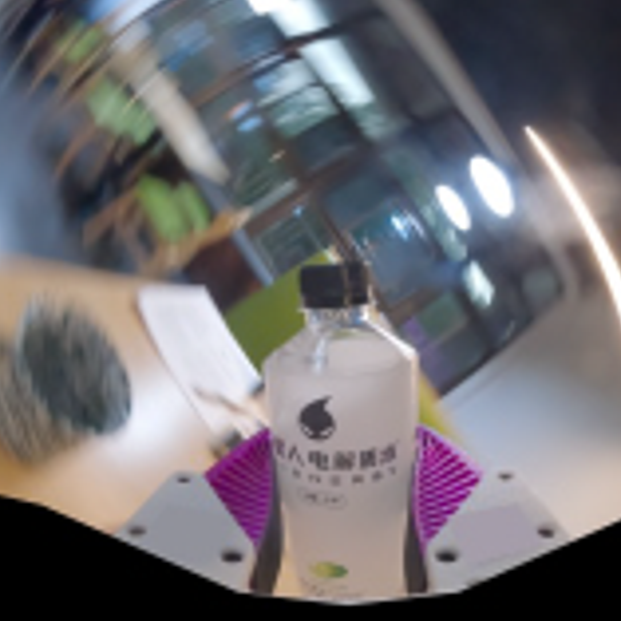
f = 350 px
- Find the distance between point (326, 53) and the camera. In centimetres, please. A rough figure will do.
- 292cm
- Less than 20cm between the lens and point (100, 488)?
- no
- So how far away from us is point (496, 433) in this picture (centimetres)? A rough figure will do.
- 203cm
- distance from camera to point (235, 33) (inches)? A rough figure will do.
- 111in
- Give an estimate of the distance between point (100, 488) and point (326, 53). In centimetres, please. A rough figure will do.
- 395cm
